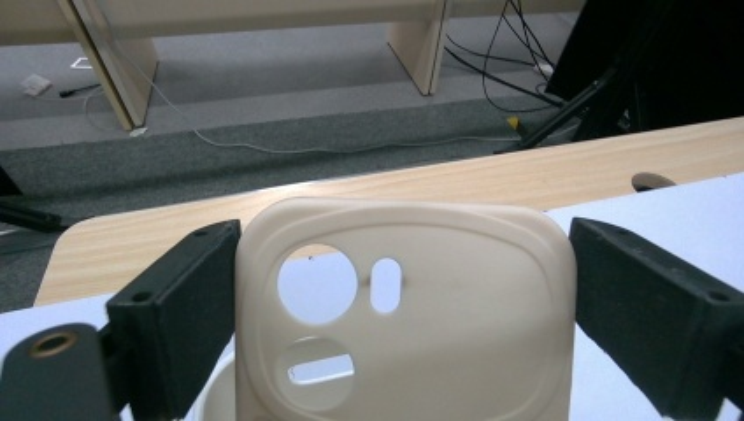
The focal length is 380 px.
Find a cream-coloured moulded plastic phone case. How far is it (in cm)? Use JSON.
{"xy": [464, 356], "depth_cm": 8.9}
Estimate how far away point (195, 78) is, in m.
1.71
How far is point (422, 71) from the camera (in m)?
1.64
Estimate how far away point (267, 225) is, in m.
0.09
